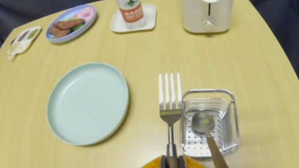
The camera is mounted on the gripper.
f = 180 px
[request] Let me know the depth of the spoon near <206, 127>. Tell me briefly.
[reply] 27.1 cm or so.
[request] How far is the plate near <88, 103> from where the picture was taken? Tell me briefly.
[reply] Maybe 37.4 cm.
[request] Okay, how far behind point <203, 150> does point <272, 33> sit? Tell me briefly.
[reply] by 12.3 cm
